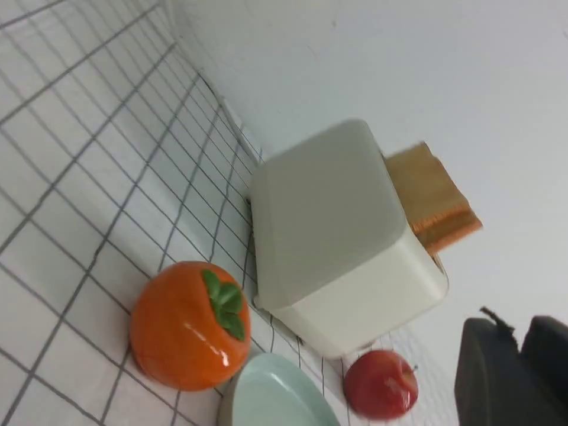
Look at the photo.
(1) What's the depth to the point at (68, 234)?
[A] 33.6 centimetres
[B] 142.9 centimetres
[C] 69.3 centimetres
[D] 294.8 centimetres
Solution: [A]
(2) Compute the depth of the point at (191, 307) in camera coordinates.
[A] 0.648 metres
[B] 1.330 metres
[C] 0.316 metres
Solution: [C]
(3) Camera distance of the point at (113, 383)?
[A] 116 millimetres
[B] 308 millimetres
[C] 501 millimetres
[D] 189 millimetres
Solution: [B]
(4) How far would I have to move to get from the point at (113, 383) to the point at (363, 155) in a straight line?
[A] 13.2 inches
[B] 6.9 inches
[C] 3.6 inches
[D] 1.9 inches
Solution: [A]
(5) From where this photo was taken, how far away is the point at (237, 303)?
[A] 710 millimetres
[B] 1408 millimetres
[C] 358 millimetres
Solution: [C]
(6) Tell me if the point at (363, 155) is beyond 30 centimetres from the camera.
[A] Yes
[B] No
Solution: [A]
